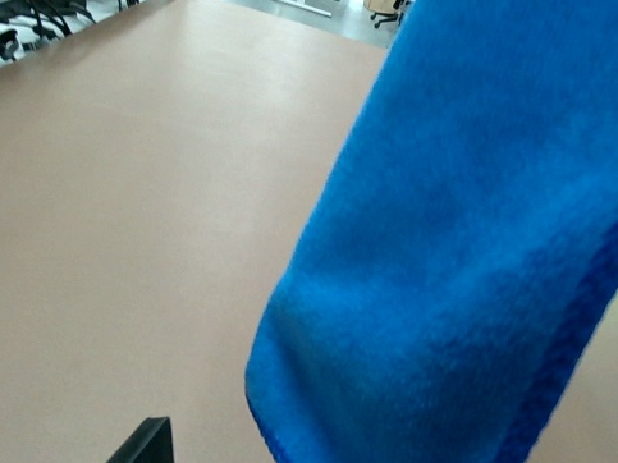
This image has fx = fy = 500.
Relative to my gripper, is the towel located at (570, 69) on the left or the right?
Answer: Right, as far as I can tell.
